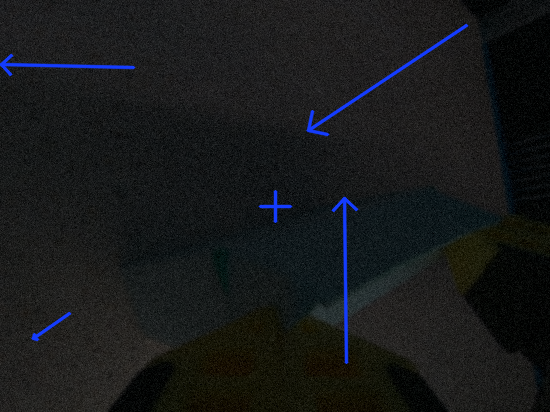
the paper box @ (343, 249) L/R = Right.
